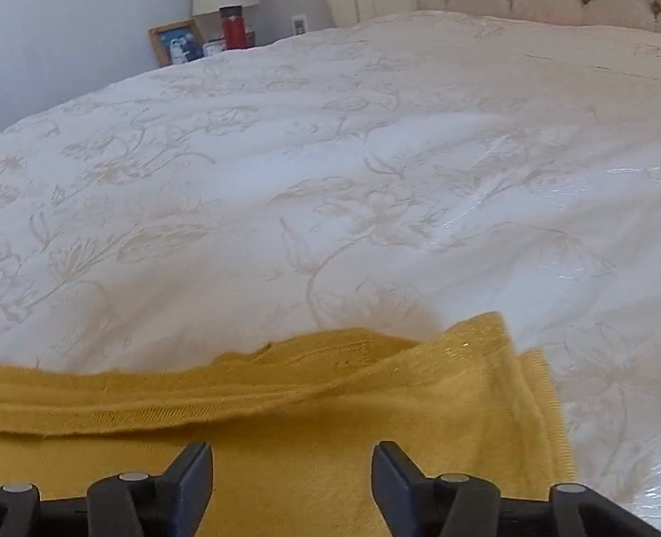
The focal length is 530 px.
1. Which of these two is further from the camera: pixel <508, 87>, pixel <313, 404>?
pixel <508, 87>
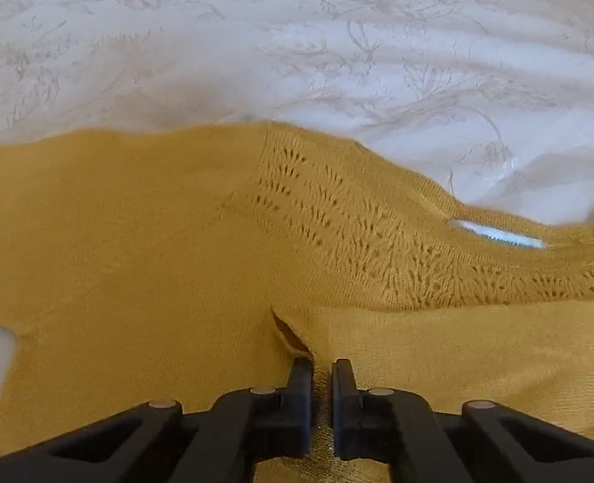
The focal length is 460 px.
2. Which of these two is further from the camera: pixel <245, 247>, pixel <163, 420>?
pixel <245, 247>
